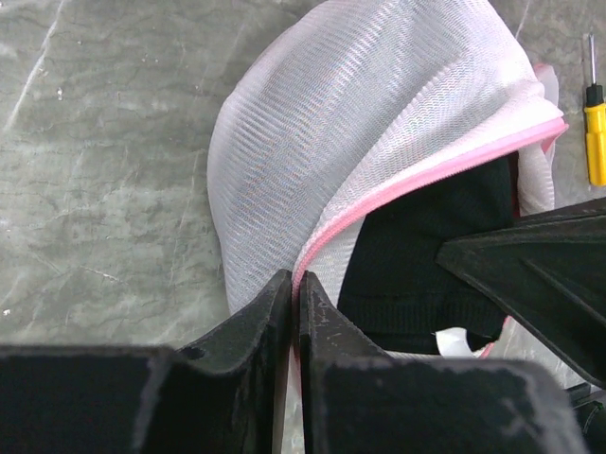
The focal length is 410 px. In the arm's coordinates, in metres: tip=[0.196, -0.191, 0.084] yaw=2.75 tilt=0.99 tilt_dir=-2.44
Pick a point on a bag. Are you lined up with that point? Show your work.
Bag: pixel (359, 113)
Where the gripper would land if lowered vertically: (219, 257)
Gap right in the image ≈ 0.027 m
Gap up in the image ≈ 0.062 m
Image right, in the arm's axes = (cos(yaw), sin(yaw)) = (cos(2.75), sin(2.75)) = (-0.924, 0.382)
Image up, in the arm's axes = (-sin(yaw), cos(yaw)) = (-0.382, -0.924)
Move = gap right * image right + gap up * image up = 0.027 * (-0.924, 0.382) + 0.062 * (-0.382, -0.924) = (-0.049, -0.047) m
New position = tip + move = (0.196, -0.191) + (-0.049, -0.047) = (0.147, -0.238) m
Distance to move = sqrt((-0.049)^2 + (-0.047)^2) = 0.068 m
Lined up (within 0.02 m)? 0.068 >= 0.02, so no
